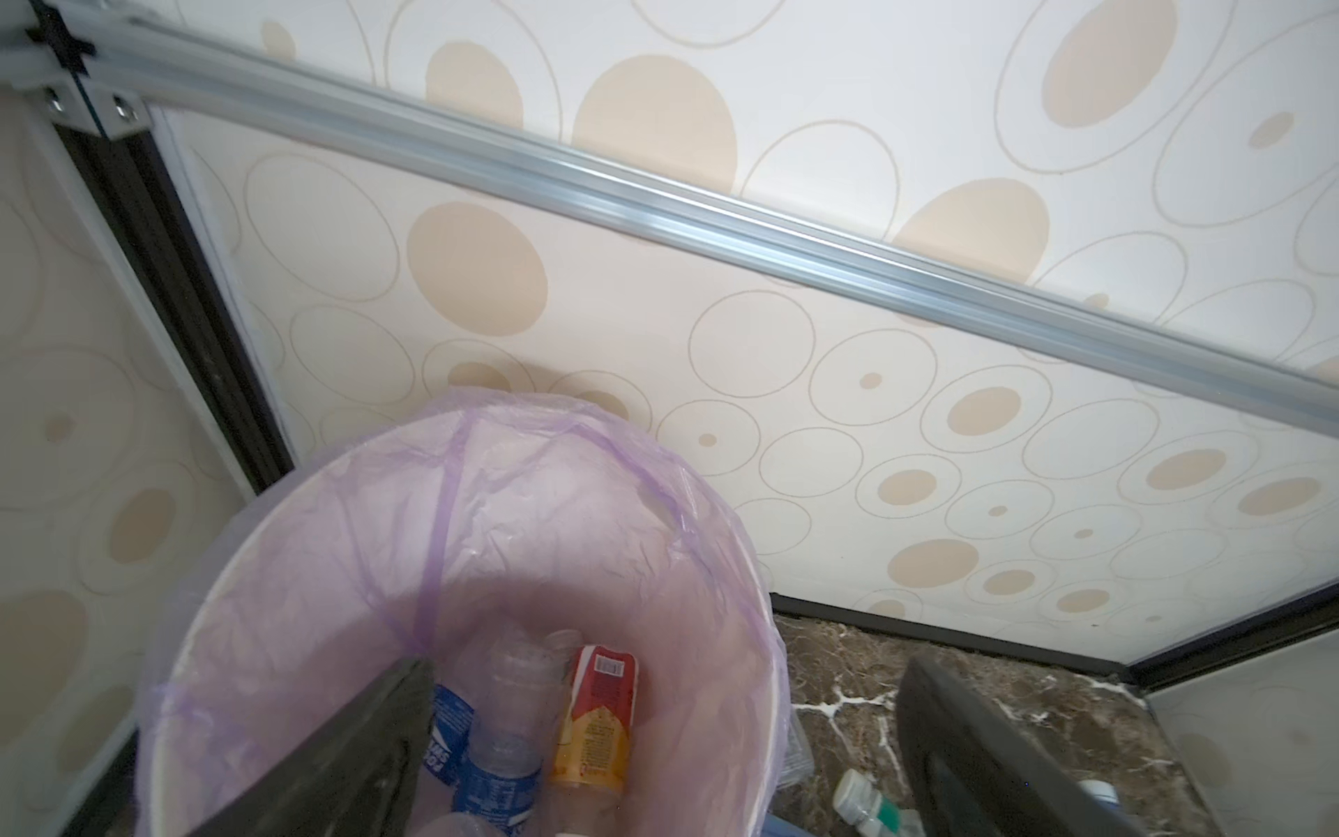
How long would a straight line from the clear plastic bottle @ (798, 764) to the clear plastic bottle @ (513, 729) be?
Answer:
I get 0.259 meters.
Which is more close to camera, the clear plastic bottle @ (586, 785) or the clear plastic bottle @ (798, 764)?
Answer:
It's the clear plastic bottle @ (586, 785).
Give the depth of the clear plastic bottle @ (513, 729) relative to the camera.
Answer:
The camera is 0.383 meters from the clear plastic bottle @ (513, 729).
